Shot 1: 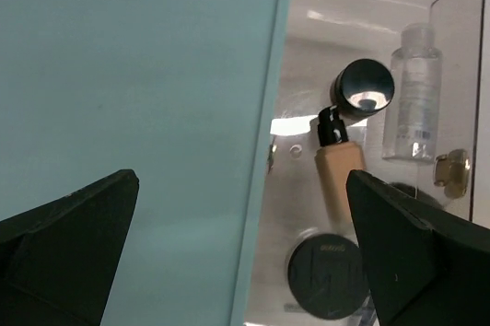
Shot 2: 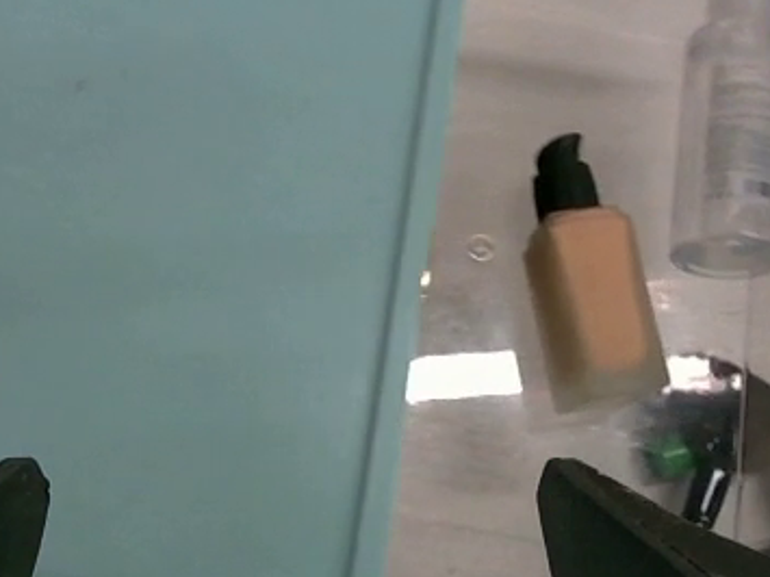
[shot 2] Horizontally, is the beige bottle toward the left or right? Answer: right
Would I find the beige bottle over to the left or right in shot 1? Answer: right
